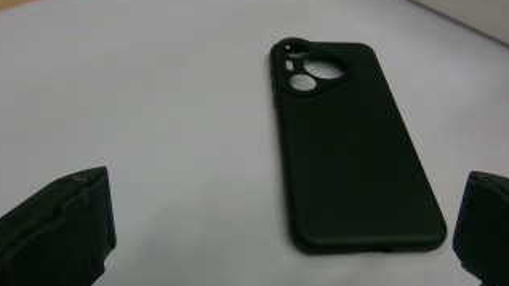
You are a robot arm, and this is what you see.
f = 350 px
1. Am I right that the black matt rubbery phone case at (x=362, y=208) is wider than 4.5 in?
Nope.
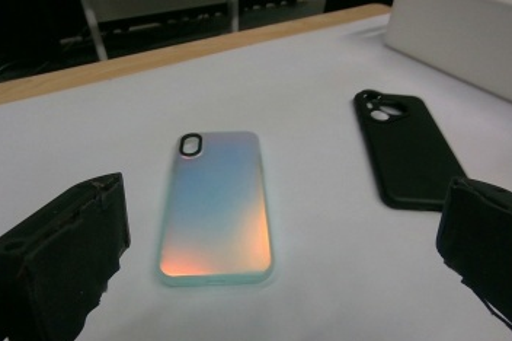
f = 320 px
2. Am I right that the phone at (x=216, y=251) is wider than 4 in?
Nope.
